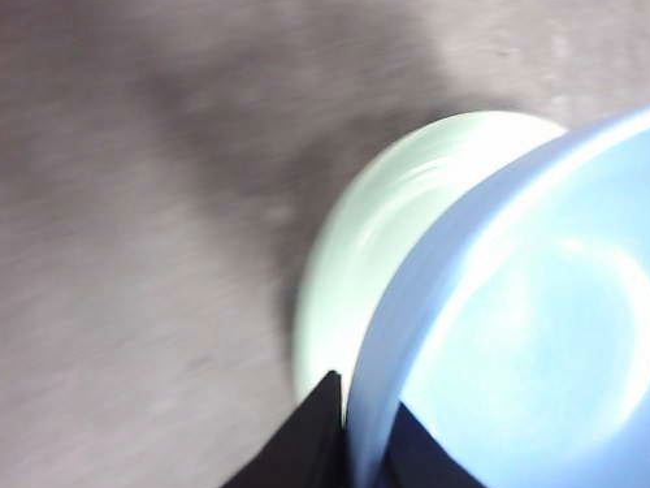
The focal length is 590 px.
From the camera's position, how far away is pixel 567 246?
0.508ft

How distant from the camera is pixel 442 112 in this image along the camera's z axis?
0.959 feet

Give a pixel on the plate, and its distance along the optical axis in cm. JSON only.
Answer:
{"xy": [382, 232], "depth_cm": 26.9}

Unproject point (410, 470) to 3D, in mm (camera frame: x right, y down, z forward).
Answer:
(12, 31, 81)

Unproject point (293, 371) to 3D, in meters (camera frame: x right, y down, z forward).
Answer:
(-0.014, 0.056, 0.260)

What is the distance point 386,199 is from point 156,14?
0.122m

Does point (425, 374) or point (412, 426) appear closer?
point (412, 426)

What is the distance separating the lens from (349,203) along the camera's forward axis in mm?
246

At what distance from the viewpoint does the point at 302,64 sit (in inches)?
10.44

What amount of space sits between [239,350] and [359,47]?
0.488ft

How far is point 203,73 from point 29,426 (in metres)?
0.152

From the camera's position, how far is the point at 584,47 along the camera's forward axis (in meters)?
0.327

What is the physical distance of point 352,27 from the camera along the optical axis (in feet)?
0.901

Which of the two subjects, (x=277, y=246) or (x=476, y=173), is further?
(x=476, y=173)

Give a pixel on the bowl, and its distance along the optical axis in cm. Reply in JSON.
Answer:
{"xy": [577, 349], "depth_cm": 16.2}

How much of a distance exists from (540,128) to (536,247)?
0.502 feet

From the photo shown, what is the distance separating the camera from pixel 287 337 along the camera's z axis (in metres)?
0.260

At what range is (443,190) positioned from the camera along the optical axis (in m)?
0.285
